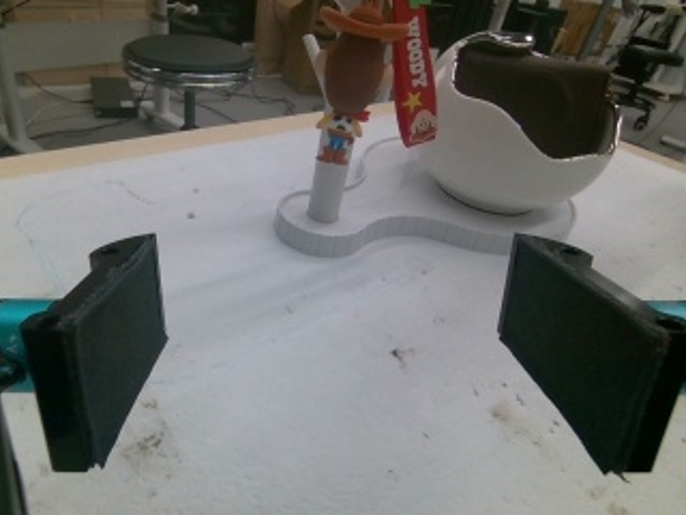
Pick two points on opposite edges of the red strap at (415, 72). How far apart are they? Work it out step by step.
Real span ~ 1.9 cm
Endpoints: (393, 74), (432, 71)
Span in pixels = sqrt((432 - 393)**2 + (74 - 71)**2) = 39 px
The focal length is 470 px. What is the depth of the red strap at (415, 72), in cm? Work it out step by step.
Depth = focal length * real span / span in pixels = 470 * 1.9 / 39 = 22.9 cm
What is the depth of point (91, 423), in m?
0.073
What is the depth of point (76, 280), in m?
0.239
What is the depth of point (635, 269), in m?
0.322
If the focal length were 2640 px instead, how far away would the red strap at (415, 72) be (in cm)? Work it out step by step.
Depth = focal length * real span / span in pixels = 2640 * 1.9 / 39 = 128.6 cm
